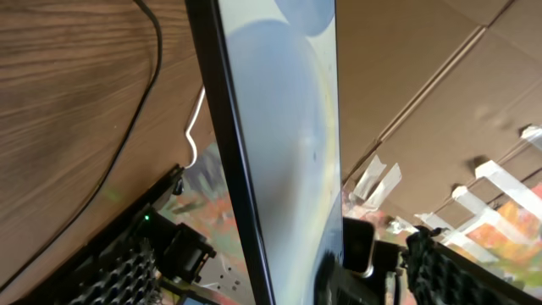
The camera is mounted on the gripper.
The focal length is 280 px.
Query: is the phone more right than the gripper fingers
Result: yes
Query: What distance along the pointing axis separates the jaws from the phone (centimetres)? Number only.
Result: 11.0
